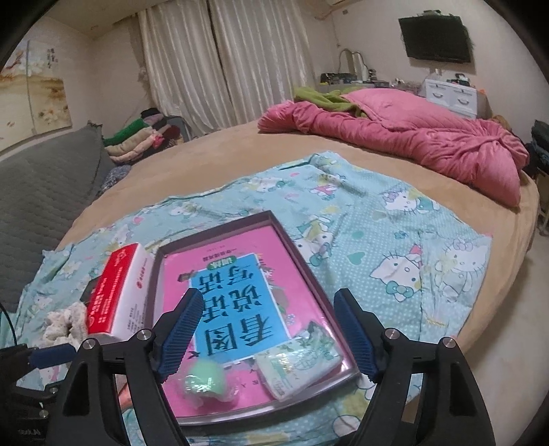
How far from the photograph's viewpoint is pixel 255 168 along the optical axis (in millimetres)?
671

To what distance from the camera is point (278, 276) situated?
0.294 m

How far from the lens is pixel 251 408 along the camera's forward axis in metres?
0.156

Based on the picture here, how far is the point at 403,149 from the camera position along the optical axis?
0.514 meters

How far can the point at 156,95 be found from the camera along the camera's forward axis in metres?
1.943

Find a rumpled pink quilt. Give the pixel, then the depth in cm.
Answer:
(411, 140), 48.1 cm

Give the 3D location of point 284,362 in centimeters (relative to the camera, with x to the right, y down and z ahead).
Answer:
(1.3, 11.9, 17.3)

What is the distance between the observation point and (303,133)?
0.933 meters

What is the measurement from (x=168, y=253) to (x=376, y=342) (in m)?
0.375

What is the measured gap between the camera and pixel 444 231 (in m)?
0.272

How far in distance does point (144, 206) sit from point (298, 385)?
0.708m

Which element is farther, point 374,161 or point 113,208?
point 113,208

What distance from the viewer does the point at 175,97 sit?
83.69 inches

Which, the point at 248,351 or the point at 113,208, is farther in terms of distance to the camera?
the point at 113,208

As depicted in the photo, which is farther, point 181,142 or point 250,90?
point 250,90

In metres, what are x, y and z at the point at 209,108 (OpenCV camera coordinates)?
(-0.798, -1.664, 2.342)

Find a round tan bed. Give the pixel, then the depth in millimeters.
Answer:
[240,151], 900 millimeters

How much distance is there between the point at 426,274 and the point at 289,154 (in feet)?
2.024

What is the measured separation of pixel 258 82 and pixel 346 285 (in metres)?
2.984
